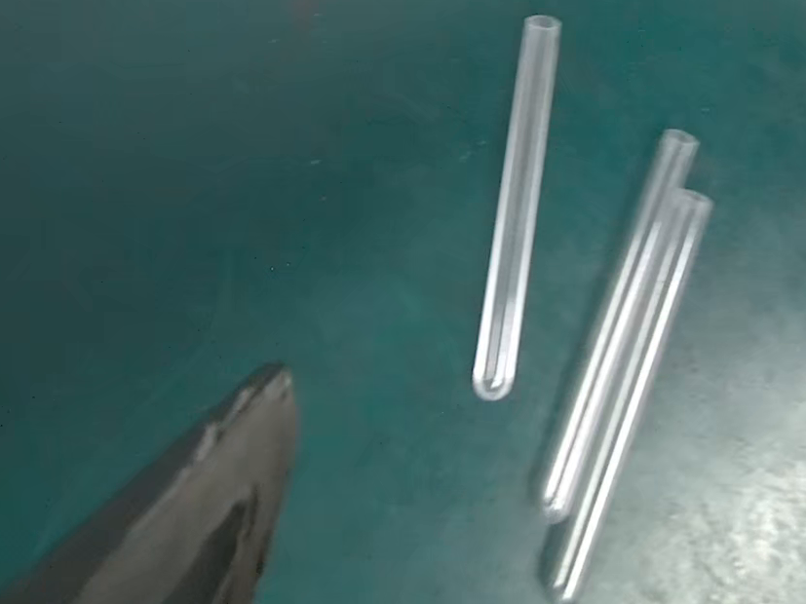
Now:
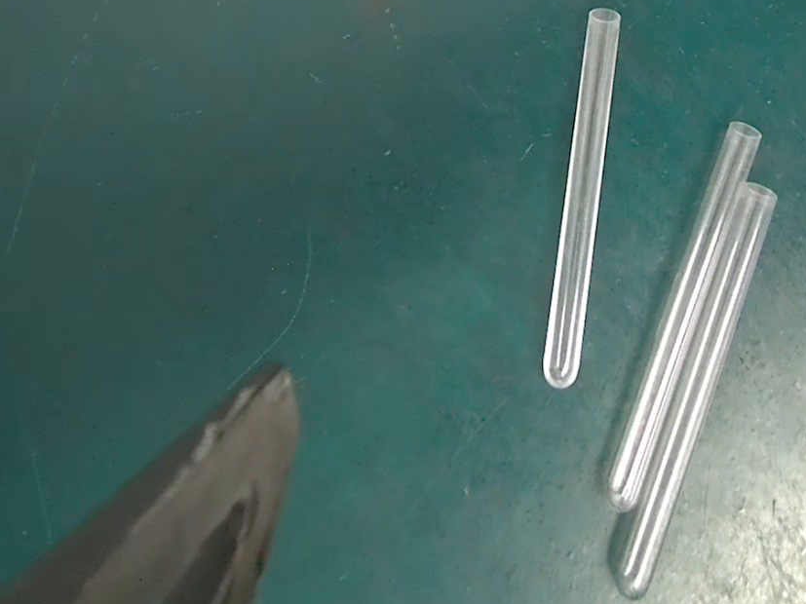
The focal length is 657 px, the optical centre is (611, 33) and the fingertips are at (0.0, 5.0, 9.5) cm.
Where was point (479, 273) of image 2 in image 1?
[410, 285]
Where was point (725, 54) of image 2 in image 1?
[662, 61]
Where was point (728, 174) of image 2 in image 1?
[664, 181]
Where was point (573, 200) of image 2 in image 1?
[508, 208]
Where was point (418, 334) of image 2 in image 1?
[345, 350]
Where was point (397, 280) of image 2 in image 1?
[323, 294]
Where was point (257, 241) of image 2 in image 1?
[172, 256]
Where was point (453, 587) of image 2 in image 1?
out of view
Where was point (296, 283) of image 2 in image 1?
[214, 300]
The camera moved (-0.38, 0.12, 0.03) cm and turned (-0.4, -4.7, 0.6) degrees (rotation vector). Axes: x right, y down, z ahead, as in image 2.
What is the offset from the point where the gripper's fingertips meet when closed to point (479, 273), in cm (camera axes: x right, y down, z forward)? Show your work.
Same point in image 1: (410, 285)
Lens distortion: small
Without the rotation = (410, 285) rotated by (0.4, 4.7, -0.6) degrees = (471, 276)
Shift in x = 471 - 479 = -8 px, too small to triangulate
Estimated depth ~ 27.6 cm
Right of the camera ~ -5.5 cm
Down from the camera ~ 9.4 cm
Offset = (right, down, depth) - fingertips = (-5.5, 9.4, 27.6) - (0.0, 5.0, 9.5) = (-5.5, 4.4, 18.1) cm
Between the fingers? no
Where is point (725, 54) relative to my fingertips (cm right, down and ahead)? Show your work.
Same point in image 1: (662, 61)
Lens distortion: small
Without the rotation = (662, 61) rotated by (0.4, 4.7, -0.6) degrees = (717, 56)
Shift in x = 717 - 725 = -8 px, too small to triangulate
Estimated depth ~ 32.5 cm
Right of the camera = (x - centre x) * depth / focal length = (725 - 611) * 32.5 / 657 = 5.6 cm
Down from the camera = (y - centre y) * depth / focal length = (54 - 33) * 32.5 / 657 = 1.0 cm
Offset = (right, down, depth) - fingertips = (5.6, 1.0, 32.5) - (0.0, 5.0, 9.5) = (5.6, -4.0, 23.0) cm
Between the fingers? no
